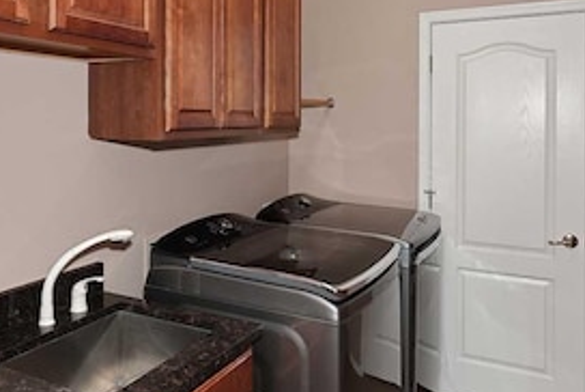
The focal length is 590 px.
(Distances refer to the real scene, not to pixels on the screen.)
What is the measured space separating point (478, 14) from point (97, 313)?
7.65 feet

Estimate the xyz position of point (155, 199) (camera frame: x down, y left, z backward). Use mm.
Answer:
(6, 544, -2274)

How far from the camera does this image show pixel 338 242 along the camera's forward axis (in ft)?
7.94

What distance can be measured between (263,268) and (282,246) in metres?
0.33

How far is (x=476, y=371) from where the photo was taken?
3.32m

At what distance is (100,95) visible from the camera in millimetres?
1850

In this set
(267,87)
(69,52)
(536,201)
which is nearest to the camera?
(69,52)

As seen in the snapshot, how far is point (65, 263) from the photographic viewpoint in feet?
5.47

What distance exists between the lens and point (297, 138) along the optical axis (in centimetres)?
345

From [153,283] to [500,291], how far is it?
186 cm

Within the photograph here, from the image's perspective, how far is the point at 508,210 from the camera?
3.14 metres

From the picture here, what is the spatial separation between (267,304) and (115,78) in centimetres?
87

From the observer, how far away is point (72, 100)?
181 cm

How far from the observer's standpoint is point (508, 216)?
10.3ft

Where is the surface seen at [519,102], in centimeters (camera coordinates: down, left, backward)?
(-48, -110, -305)

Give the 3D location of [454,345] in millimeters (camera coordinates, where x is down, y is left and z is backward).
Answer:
(752, -813, -3343)

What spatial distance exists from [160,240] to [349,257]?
2.33 feet

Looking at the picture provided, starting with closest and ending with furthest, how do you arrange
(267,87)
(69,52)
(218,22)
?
(69,52) < (218,22) < (267,87)

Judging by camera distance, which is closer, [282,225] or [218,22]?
[218,22]

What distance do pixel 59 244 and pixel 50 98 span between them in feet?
1.52

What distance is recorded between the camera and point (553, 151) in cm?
302

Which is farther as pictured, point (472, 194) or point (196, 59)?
point (472, 194)
